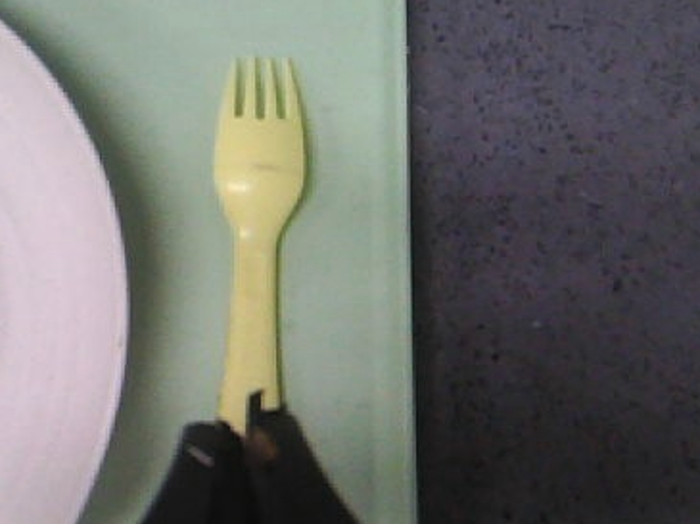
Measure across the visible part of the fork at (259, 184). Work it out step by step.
Actual size ≈ 9.9 cm
Opposite edges: (259, 60), (259, 404)
Apparent size = 404 − 60 = 344 px
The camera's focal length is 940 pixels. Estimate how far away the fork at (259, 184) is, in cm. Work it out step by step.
Distance from the camera = focal length × actual size / apparent size = 940 × 9.9 / 344 = 27.1 cm
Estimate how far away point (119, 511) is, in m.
0.246
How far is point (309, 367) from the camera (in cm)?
25.2
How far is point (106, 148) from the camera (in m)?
0.271
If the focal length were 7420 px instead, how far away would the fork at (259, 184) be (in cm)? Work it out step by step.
Distance from the camera = focal length × actual size / apparent size = 7420 × 9.9 / 344 = 213.5 cm
